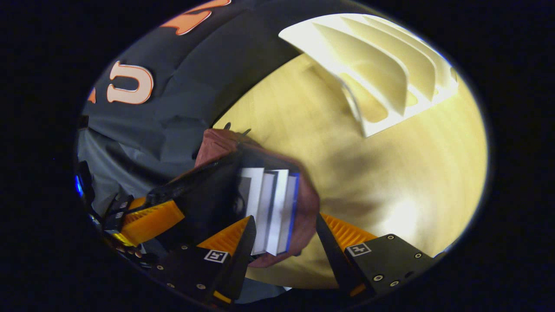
Question: How far into the scene is point (x=305, y=97), counting from the camera?
Options: 9.5 cm | 52.2 cm | 16.7 cm | 29.5 cm
Answer: 29.5 cm

Question: Which one is farther, camera-wise: point (x=322, y=249) or point (x=336, y=226)?
Options: point (x=322, y=249) | point (x=336, y=226)
Answer: point (x=322, y=249)

Question: Pick the farther one: point (x=237, y=231) or point (x=243, y=123).
Options: point (x=237, y=231) | point (x=243, y=123)
Answer: point (x=243, y=123)

Question: Point (x=322, y=249) from point (x=202, y=105), distance?
Options: 41.8 cm | 62.7 cm
Answer: 62.7 cm

Question: Say the depth of point (x=202, y=105).
Options: 45.9 cm | 79.0 cm | 135.8 cm
Answer: 45.9 cm

Question: Could you check if point (x=280, y=147) is closer to the camera than 50 cm?
Options: No | Yes
Answer: Yes

